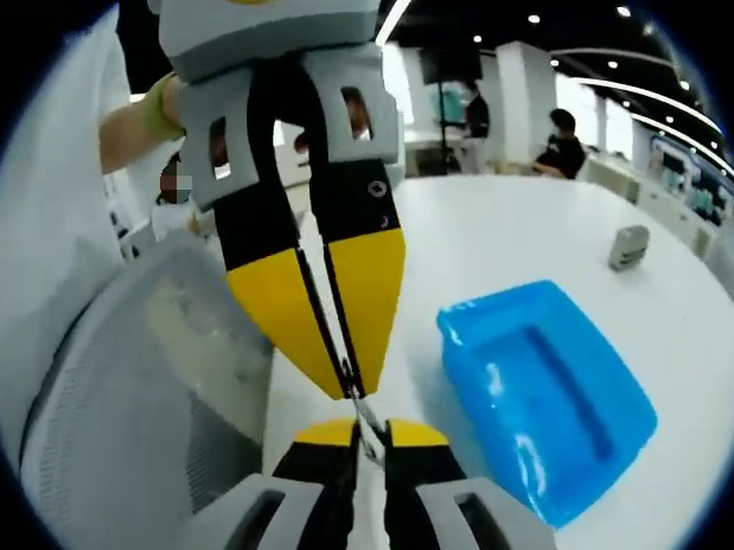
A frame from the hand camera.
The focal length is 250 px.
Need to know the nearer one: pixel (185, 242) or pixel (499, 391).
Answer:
pixel (499, 391)
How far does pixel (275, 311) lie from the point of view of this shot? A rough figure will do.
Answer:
6 centimetres
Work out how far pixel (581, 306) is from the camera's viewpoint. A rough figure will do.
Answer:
22 centimetres
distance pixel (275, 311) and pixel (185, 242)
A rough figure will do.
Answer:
22 centimetres
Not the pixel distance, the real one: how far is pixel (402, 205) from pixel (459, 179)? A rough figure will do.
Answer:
27 centimetres
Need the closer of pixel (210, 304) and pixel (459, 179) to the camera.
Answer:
pixel (210, 304)
